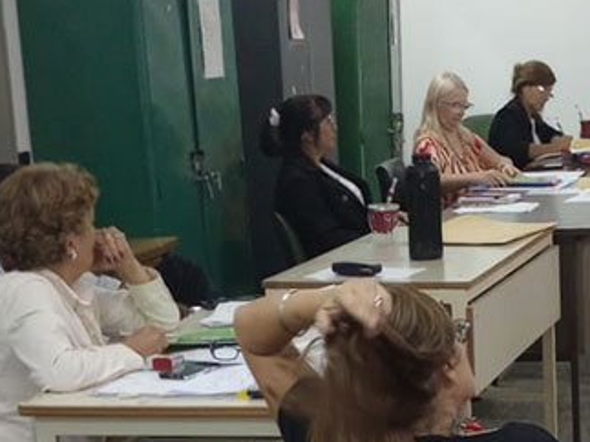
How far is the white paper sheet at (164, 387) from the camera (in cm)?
310.4
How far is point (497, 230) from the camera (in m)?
4.684
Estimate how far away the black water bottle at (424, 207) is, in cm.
425.8
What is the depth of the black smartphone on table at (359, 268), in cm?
399.4
